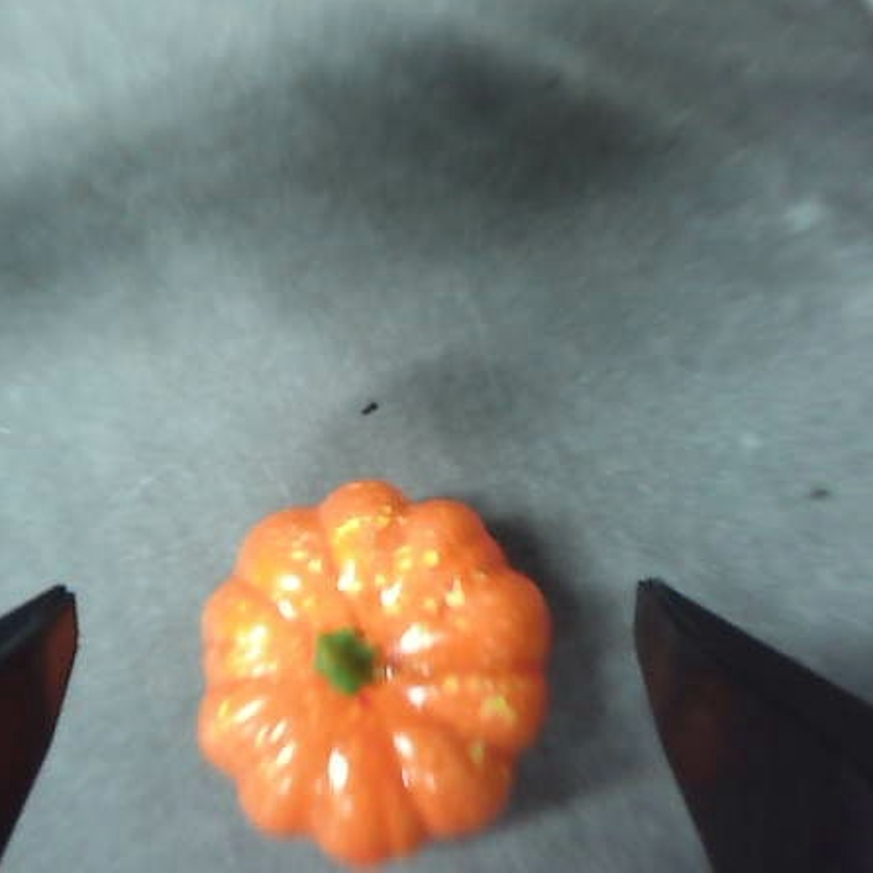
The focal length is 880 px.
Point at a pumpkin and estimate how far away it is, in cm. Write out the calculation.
Position in the image: (375, 666)
Opposite edges: (205, 664), (546, 679)
Size in pixels = √((546 - 205)² + (679 - 664)²) = 341 px
Physical size ≈ 7.5 cm
Distance = focal length × physical size / size in pixels = 880 × 7.5 / 341 = 19.4 cm
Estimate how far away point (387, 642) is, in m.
0.188
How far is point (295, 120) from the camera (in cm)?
29.7
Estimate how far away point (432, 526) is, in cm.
19.8
